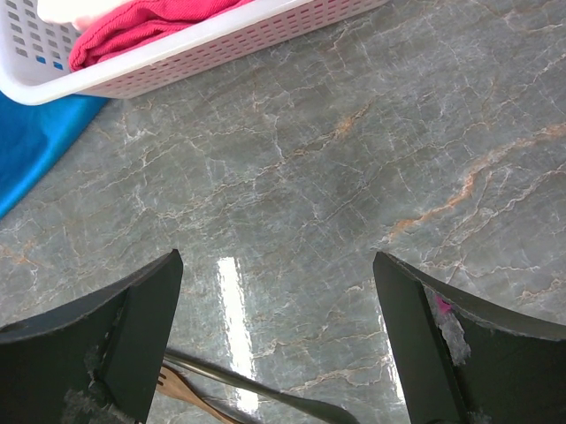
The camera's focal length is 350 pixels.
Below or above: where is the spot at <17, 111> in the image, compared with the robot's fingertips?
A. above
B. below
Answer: A
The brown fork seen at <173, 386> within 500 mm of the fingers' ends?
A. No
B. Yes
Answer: B
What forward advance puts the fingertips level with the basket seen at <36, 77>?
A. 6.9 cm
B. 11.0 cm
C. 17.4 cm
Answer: C
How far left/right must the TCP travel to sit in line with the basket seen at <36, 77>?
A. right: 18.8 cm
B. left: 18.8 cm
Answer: B
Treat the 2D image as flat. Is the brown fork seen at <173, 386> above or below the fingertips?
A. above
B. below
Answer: B
